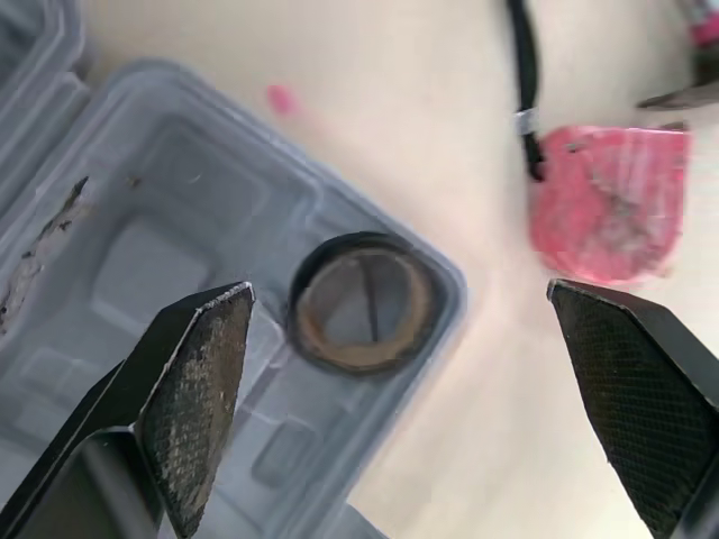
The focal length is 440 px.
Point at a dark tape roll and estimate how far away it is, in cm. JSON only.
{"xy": [348, 252], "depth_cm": 12.9}
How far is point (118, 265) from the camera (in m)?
0.121
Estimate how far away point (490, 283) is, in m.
0.153
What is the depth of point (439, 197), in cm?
14.5
